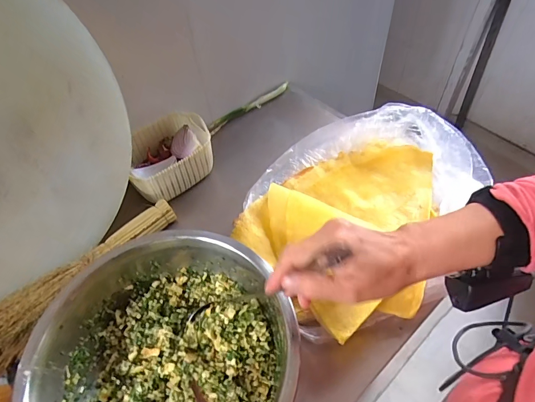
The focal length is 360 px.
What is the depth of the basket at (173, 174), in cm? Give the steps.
Edges: (171, 113), (171, 200)
True span ≈ 15.1 cm
Span in pixels = 200 - 113 = 87 px
Distance = focal length · true span / span in pixels = 360 · 15.1 / 87 = 62.5 cm
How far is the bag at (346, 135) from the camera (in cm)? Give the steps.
Edges: (299, 329), (480, 154)
True span ≈ 36.2 cm
Span in pixels = √((480 - 299)² + (329 - 154)²) = 252 px
Distance = focal length · true span / span in pixels = 360 · 36.2 / 252 = 51.7 cm
